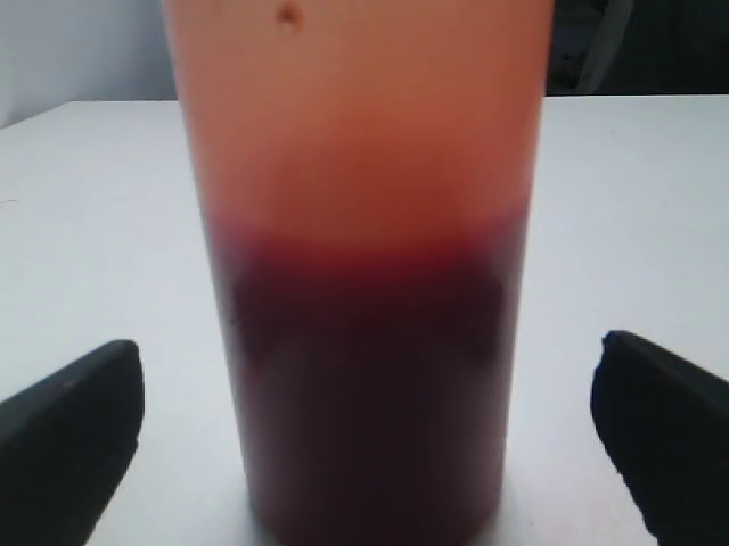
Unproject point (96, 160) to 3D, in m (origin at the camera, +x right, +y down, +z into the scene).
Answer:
(-0.196, -0.064, 0.416)

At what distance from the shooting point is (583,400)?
177 mm

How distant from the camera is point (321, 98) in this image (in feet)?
0.26

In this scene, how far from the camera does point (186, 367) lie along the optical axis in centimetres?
19.8

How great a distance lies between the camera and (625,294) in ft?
0.76

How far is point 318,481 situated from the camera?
11.7cm

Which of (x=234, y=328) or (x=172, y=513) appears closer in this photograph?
(x=234, y=328)

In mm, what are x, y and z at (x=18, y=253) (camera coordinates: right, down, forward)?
(-172, 3, 284)

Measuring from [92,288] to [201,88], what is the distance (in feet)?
0.62

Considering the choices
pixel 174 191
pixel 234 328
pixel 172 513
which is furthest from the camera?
pixel 174 191

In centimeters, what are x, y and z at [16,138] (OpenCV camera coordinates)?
(-29.3, -9.3, 48.0)

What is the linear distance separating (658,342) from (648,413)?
0.12 metres

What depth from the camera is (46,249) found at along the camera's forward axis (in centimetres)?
28.6

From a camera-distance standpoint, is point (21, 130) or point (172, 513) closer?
point (172, 513)

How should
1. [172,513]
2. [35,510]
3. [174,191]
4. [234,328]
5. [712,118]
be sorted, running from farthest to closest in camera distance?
[712,118]
[174,191]
[172,513]
[234,328]
[35,510]

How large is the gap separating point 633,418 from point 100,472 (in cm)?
8.9

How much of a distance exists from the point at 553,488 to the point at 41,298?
0.21 metres

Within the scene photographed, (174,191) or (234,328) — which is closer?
(234,328)

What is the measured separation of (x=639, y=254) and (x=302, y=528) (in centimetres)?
20.2

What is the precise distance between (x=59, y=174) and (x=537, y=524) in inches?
14.79

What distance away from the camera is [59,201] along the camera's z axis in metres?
0.34

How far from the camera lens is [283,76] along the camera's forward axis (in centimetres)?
8.0

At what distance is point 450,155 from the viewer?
0.282ft
